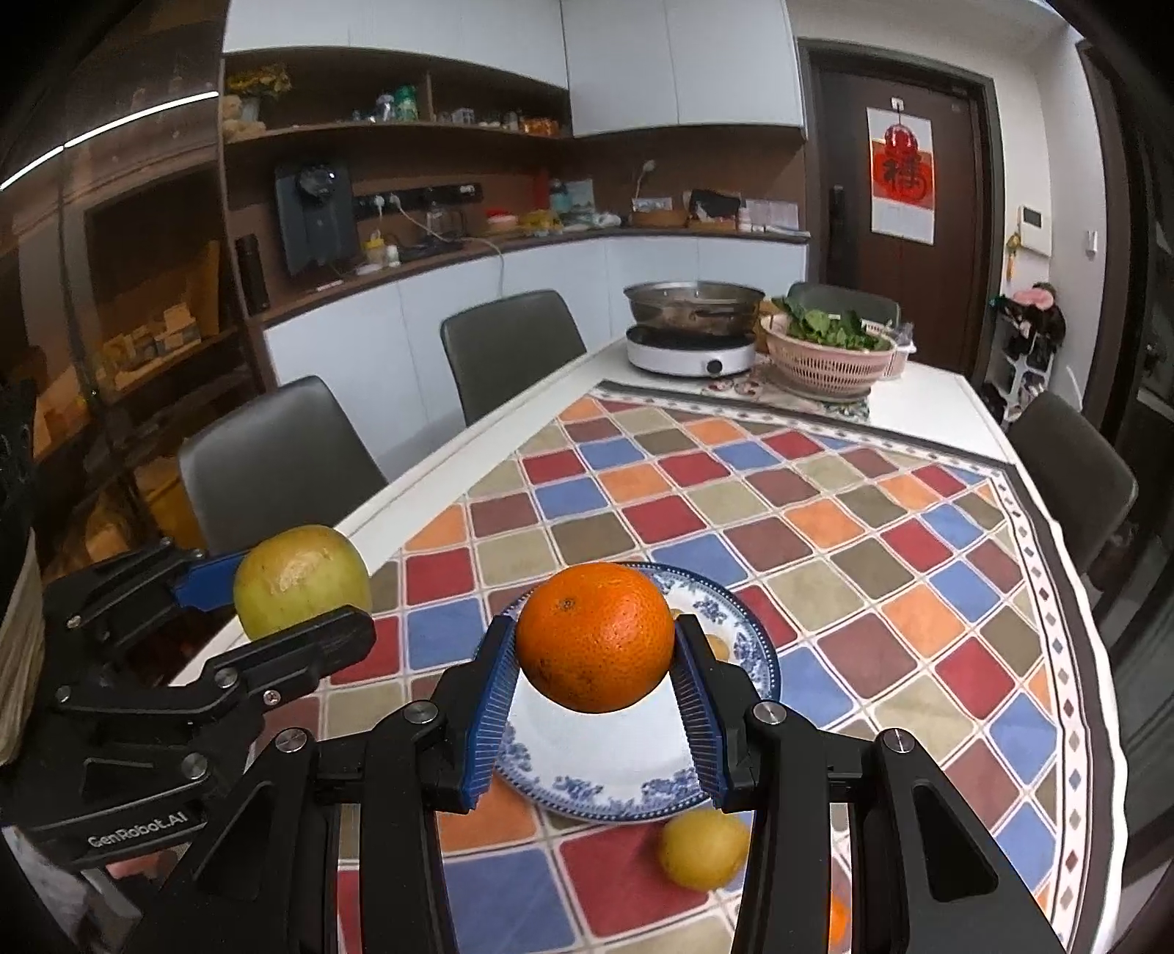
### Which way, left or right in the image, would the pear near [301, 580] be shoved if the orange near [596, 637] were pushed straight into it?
Left.

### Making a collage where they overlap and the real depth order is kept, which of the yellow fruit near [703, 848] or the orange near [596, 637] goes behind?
The yellow fruit.

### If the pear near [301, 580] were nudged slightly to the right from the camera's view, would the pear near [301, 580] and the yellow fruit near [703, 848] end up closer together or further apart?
Closer together.

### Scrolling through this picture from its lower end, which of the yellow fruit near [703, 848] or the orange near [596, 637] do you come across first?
The yellow fruit.

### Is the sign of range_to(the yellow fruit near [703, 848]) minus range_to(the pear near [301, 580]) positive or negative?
Positive.

